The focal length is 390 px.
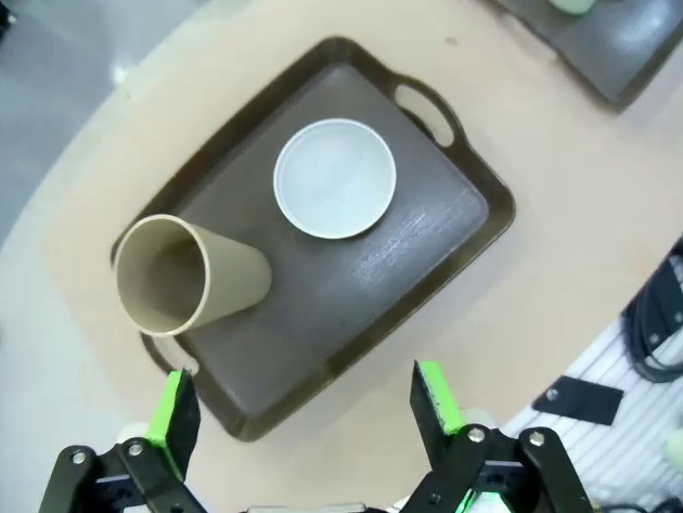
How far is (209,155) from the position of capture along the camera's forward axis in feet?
1.386

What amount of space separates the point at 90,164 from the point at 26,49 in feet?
1.360

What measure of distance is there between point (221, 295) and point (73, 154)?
43.1 centimetres

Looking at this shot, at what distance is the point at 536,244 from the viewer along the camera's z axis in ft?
1.249

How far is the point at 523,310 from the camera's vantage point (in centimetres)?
37.9

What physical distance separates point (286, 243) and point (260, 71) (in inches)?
8.61

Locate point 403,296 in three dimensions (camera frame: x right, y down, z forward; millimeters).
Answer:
(63, 40, 393)

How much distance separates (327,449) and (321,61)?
43.8 cm

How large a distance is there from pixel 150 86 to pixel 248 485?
542 millimetres

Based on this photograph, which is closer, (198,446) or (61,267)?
(198,446)

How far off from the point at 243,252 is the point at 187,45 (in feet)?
1.124

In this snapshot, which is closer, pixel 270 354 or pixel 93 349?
pixel 270 354

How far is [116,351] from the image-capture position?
447 millimetres

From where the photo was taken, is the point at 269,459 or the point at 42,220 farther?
the point at 42,220

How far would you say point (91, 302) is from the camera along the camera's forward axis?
45.8cm

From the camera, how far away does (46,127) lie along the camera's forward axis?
51.0 cm

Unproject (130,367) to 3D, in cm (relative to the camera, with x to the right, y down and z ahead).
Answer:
(-27.1, 14.1, 44.2)

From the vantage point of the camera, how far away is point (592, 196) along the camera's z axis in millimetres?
373

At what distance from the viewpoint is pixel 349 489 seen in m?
0.393

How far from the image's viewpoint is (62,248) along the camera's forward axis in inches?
18.60

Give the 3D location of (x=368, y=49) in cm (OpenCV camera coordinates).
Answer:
(3.2, -24.5, 42.1)
